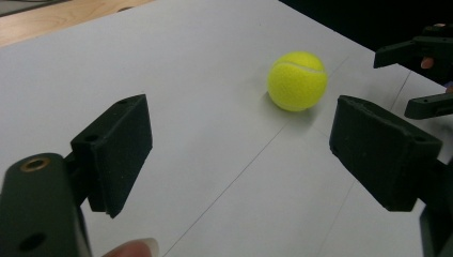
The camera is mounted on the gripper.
Does the ball located at 296,80 fit in 10 centimetres of space side to side? Return a boolean.
Answer: true
